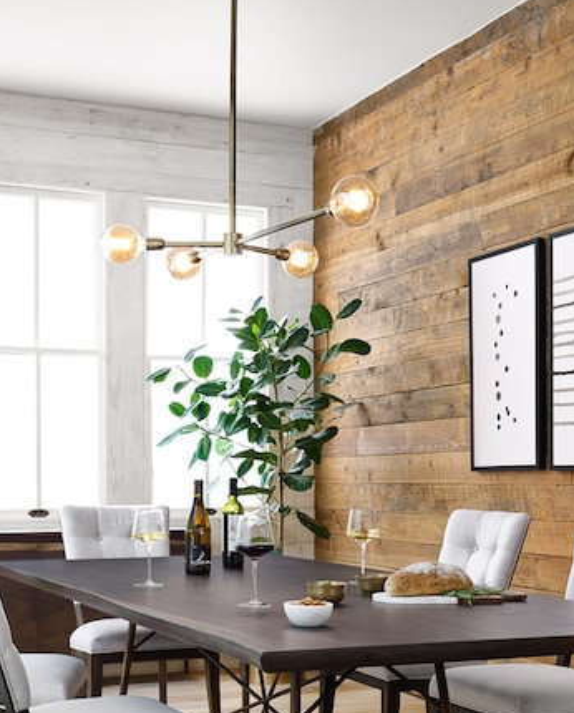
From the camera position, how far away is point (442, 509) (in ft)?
18.4

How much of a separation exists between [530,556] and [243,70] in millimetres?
2786

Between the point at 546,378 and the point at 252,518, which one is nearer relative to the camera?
the point at 252,518

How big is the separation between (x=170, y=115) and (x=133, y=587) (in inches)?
159

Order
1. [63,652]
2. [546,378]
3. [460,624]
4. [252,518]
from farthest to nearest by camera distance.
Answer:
[63,652] → [546,378] → [252,518] → [460,624]

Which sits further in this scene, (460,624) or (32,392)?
(32,392)

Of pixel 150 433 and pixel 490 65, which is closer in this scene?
pixel 490 65

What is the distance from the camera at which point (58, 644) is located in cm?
582

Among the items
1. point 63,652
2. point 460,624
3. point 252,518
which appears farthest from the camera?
point 63,652

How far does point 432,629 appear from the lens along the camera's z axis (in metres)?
2.47

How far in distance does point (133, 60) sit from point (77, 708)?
12.8ft

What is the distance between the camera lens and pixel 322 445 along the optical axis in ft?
21.9

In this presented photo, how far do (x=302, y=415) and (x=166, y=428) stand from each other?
77 centimetres

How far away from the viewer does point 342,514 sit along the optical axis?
6.66 metres

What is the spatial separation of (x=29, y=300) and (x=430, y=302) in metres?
2.15

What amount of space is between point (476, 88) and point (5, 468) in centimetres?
302

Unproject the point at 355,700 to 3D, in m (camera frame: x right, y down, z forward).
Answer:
(0.31, 1.55, 5.48)

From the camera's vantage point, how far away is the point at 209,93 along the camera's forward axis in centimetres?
655

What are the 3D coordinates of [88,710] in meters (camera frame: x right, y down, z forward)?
(-0.45, 0.81, 2.80)

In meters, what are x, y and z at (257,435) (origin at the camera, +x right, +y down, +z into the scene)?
(-0.15, 0.40, 6.33)

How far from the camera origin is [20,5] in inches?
212

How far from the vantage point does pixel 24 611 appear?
18.9ft

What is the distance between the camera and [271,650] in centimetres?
219
